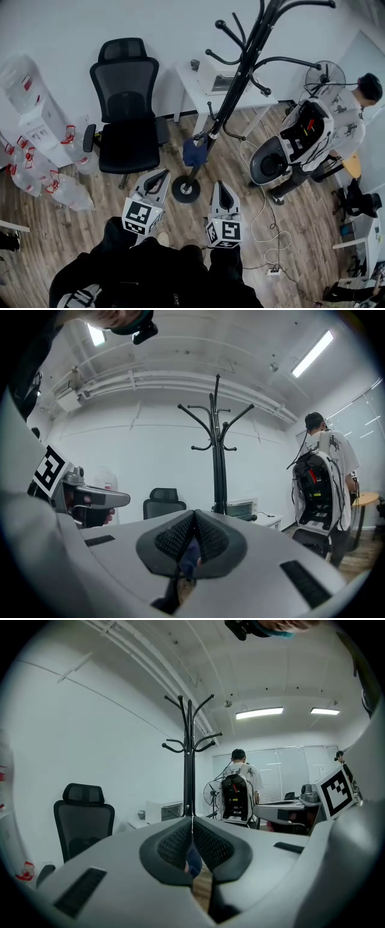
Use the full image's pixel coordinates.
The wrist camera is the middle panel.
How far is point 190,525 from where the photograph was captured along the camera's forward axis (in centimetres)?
9.5

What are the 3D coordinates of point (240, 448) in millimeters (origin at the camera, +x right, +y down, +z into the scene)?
(900, -308, 1587)

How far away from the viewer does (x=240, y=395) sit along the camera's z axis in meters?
1.397

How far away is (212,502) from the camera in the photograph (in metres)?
1.270

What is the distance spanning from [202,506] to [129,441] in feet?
5.054

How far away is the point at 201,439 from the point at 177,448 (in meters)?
0.439

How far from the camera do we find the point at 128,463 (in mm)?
1215

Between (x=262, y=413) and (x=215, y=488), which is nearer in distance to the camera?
(x=215, y=488)

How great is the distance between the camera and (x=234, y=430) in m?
1.684

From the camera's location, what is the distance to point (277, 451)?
1769 millimetres

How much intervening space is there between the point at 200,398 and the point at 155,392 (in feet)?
3.381

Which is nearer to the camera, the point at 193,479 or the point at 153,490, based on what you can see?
the point at 153,490

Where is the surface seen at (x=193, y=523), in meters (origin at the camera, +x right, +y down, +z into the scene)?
(0.001, 0.072, 0.100)

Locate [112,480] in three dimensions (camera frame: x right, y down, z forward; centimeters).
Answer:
(-116.4, 22.6, 105.6)

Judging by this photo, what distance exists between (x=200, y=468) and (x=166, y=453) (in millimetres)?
561

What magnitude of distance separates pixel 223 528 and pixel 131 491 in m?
1.442

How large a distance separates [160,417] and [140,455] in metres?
0.787

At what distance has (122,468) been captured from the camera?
1181 mm

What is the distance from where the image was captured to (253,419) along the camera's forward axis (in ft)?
6.289

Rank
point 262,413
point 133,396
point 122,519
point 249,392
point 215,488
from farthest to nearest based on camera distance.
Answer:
point 262,413
point 133,396
point 249,392
point 122,519
point 215,488

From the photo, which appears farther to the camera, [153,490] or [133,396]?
[133,396]

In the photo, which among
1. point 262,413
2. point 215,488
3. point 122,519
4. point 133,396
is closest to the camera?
point 215,488

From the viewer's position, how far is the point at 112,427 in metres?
1.310
